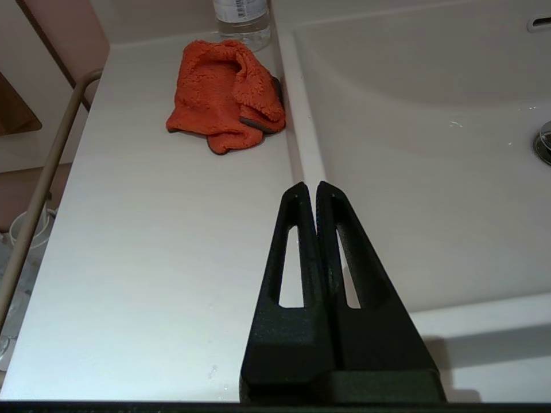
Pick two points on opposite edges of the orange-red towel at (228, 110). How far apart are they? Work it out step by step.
Physical span ≈ 10.3 cm
Edges: (218, 154), (244, 45)
Apparent span = sqrt((244 - 218)^2 + (154 - 45)^2) = 112 px
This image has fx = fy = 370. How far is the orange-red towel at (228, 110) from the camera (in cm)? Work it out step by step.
Distance from the camera = focal length * physical span / apparent span = 370 * 10.3 / 112 = 34.0 cm
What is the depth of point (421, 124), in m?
0.423
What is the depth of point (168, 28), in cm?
50.2
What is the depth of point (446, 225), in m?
0.335
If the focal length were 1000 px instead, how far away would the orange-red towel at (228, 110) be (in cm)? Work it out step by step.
Distance from the camera = focal length * physical span / apparent span = 1000 * 10.3 / 112 = 92.0 cm
